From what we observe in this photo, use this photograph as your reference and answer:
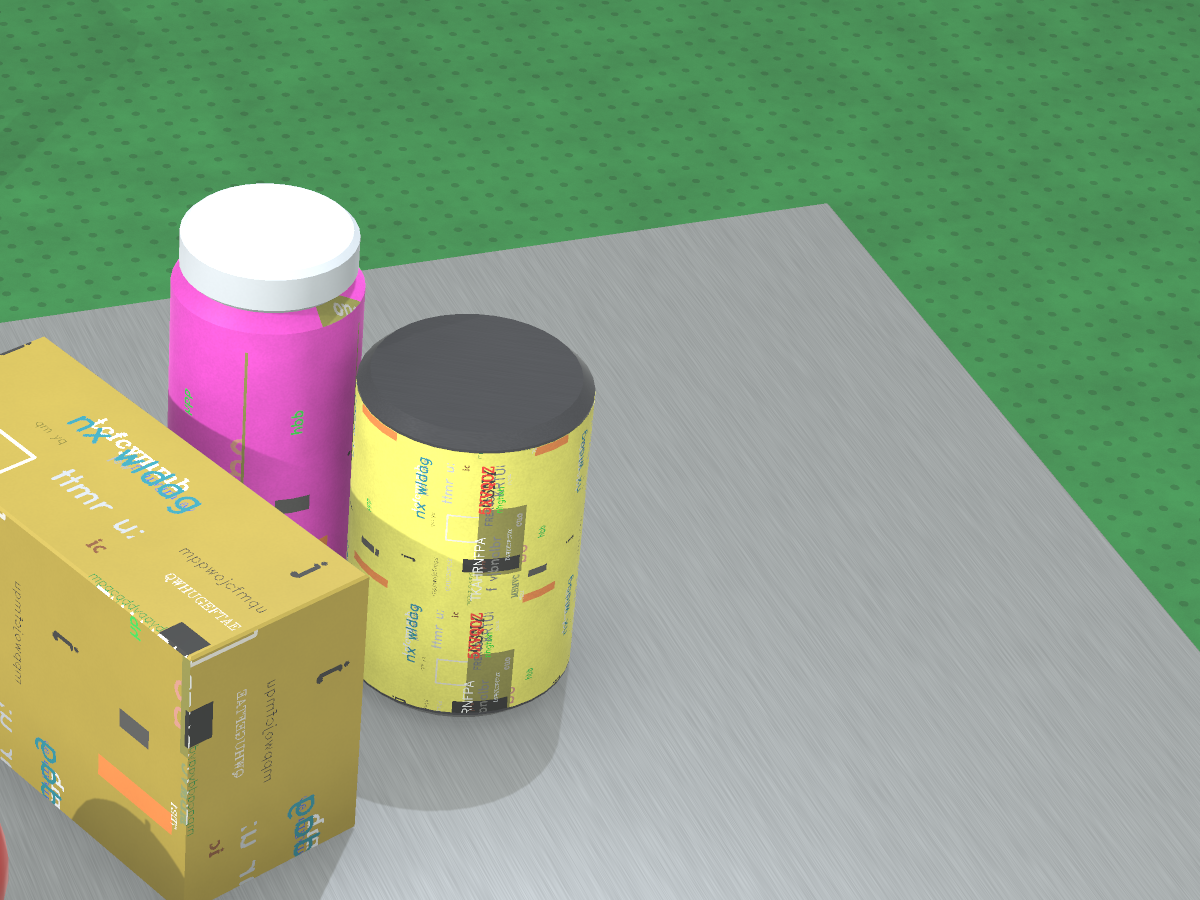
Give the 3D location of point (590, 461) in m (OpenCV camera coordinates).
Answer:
(-0.003, 0.004, 1.368)

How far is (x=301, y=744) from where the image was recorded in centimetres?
115.8

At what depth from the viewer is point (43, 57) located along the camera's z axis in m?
3.264

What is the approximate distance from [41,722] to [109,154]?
6.566ft

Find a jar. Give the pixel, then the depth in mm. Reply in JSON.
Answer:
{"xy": [270, 346], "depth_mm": 1197}

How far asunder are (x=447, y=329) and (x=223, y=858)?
0.606 feet

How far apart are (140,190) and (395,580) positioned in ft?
6.313

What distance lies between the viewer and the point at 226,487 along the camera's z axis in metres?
1.172

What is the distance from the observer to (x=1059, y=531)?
53.41 inches

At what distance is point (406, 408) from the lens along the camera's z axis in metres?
1.190

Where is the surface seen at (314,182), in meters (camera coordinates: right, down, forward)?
(-0.228, -0.214, 3.134)

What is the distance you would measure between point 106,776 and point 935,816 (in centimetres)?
25.9

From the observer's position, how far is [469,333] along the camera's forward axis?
1227 millimetres

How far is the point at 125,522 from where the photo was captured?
115.4cm

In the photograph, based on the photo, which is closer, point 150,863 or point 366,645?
point 150,863

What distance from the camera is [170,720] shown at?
44.22 inches

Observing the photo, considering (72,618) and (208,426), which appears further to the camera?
(208,426)

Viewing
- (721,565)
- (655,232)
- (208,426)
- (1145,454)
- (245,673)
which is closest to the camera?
(245,673)
